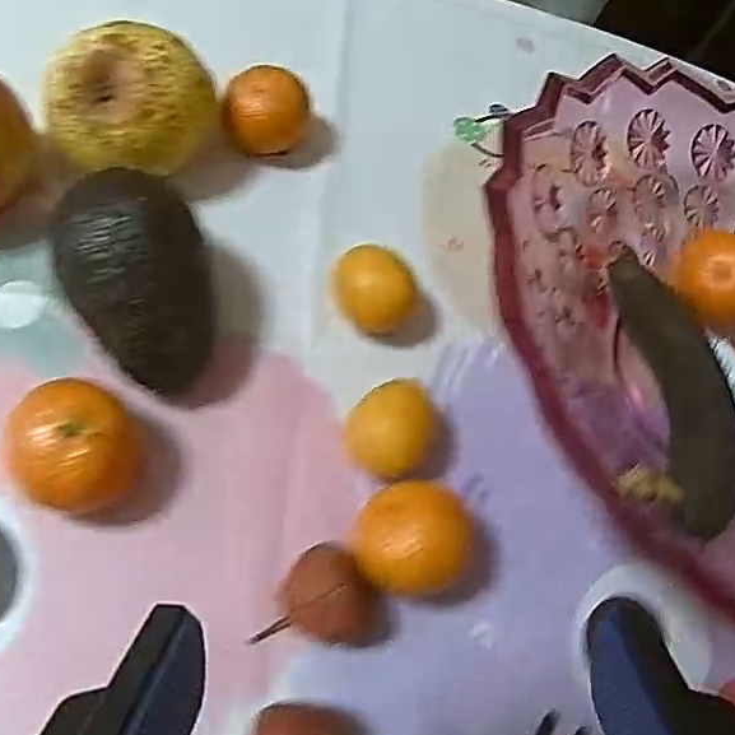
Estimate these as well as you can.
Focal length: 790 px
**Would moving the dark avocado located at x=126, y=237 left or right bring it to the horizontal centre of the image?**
Right.

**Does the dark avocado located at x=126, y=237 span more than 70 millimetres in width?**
No.

